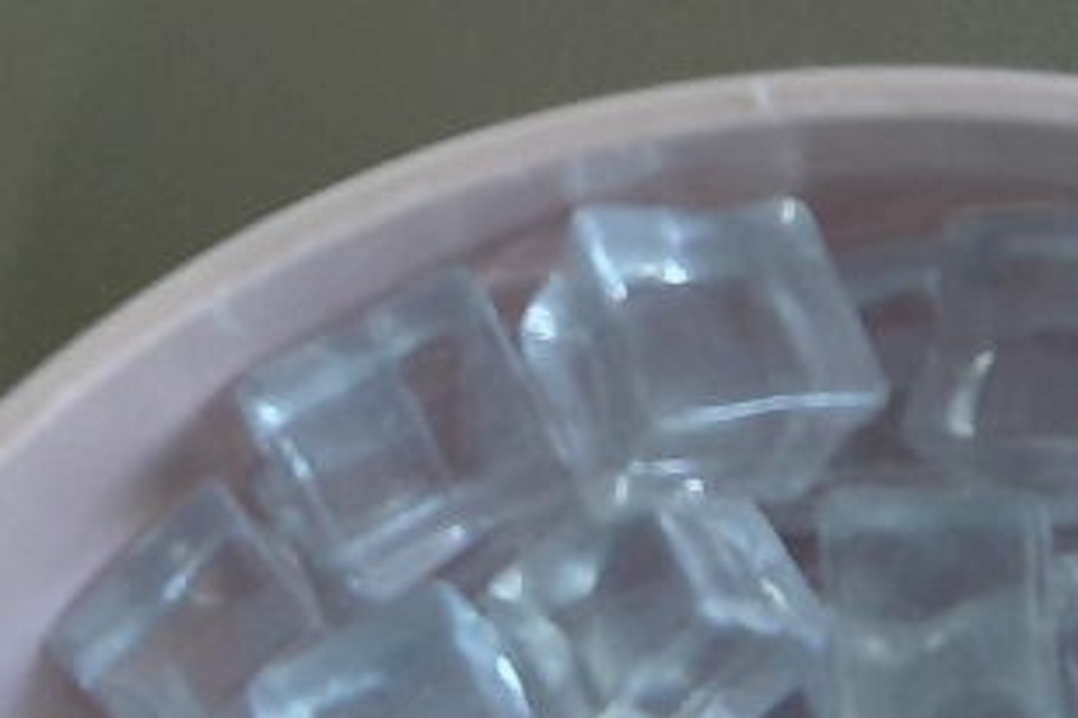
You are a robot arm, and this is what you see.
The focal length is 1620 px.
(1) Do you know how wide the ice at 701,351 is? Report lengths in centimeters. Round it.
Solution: 3
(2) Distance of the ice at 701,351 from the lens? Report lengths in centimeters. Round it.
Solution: 14
